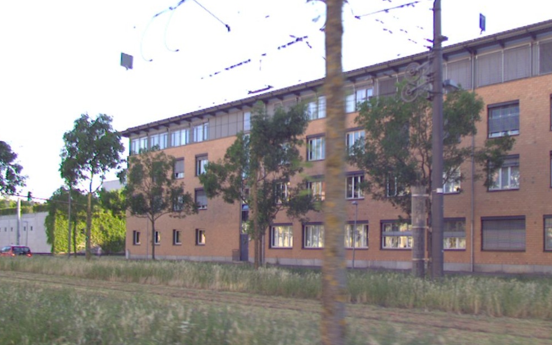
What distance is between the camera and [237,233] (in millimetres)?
49164

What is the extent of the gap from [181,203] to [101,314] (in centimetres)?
3929

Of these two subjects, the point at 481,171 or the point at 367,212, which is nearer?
the point at 481,171

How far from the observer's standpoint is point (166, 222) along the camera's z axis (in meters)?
57.1

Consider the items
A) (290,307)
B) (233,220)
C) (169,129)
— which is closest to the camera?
(290,307)

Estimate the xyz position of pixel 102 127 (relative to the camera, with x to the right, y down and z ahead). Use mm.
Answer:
(-8891, -2225, 30109)

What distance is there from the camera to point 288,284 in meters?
15.9

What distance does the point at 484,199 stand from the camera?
33.1m

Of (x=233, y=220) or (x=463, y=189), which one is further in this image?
(x=233, y=220)

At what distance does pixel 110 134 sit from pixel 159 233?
1137 inches

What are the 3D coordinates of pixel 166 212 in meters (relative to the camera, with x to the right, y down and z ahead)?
(-9.12, 3.31, 47.83)

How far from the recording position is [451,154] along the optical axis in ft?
98.5

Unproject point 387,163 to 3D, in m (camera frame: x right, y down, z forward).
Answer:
(6.05, -0.47, 30.08)

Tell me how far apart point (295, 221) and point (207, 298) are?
20.9 metres

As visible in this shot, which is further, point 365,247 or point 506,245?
point 365,247

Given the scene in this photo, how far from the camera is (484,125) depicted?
33754mm

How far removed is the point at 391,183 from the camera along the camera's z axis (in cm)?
2772

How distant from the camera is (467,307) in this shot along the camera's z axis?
1174 cm

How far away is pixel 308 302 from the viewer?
1444 centimetres

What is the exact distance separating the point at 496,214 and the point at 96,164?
2284 cm

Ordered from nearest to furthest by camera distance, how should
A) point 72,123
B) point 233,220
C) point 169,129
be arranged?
1. point 72,123
2. point 233,220
3. point 169,129

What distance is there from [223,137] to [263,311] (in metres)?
40.1

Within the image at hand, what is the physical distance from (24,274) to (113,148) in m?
7.45
